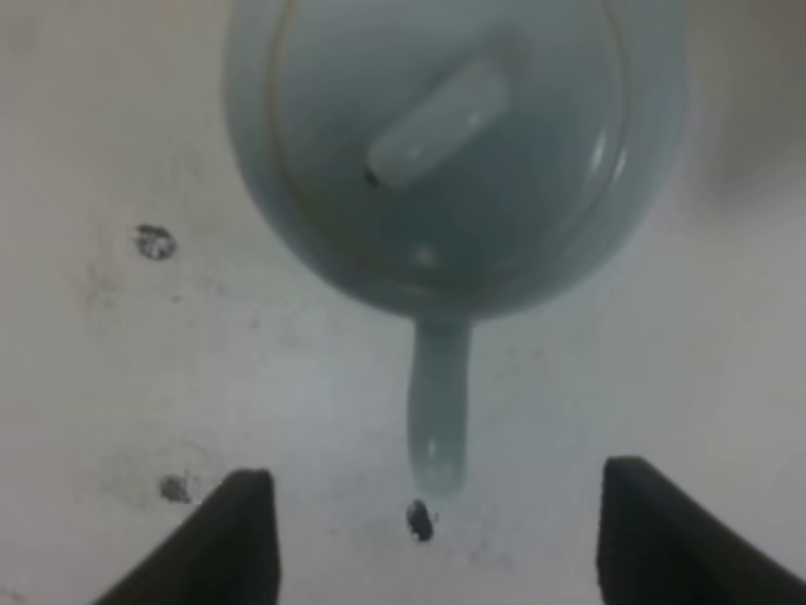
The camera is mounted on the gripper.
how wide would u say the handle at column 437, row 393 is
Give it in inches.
0.6
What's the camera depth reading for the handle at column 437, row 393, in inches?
7.8
